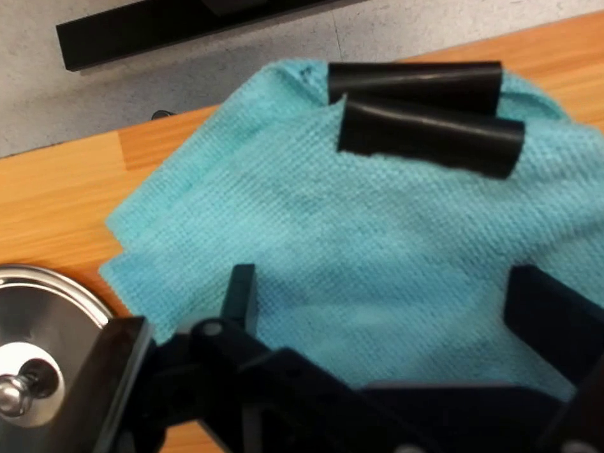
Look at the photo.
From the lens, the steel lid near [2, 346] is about 19.5 centimeters away.
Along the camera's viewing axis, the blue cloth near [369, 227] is 15.5 centimeters out.
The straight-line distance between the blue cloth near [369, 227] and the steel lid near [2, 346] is 16.0 centimeters.
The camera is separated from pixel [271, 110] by 15.6 centimeters.
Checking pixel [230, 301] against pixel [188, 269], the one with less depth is pixel [230, 301].
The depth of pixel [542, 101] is 14.2 centimeters.
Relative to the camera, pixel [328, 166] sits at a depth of 15.1 centimeters.
